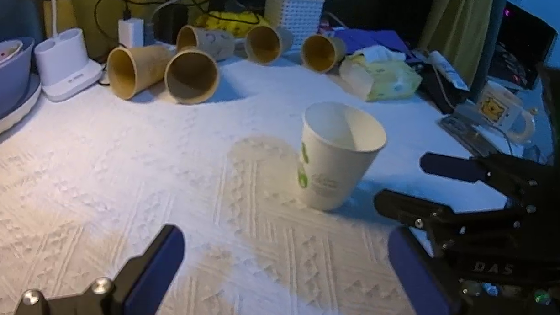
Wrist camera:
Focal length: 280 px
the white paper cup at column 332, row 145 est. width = 5.9cm
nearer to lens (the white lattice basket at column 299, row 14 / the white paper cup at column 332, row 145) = The white paper cup
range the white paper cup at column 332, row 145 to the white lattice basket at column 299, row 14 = 42.2cm
